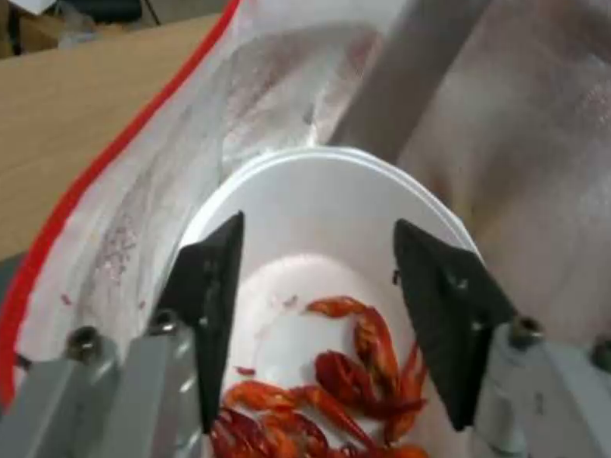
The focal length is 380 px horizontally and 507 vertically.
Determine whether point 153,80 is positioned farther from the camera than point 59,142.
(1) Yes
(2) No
(1)
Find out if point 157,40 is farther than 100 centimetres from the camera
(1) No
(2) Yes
(1)
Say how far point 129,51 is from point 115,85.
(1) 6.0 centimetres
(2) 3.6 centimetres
(1)
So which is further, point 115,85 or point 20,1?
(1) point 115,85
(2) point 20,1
(2)
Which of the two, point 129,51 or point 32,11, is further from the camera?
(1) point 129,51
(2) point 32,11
(2)
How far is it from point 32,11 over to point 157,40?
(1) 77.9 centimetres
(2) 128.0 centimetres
(2)
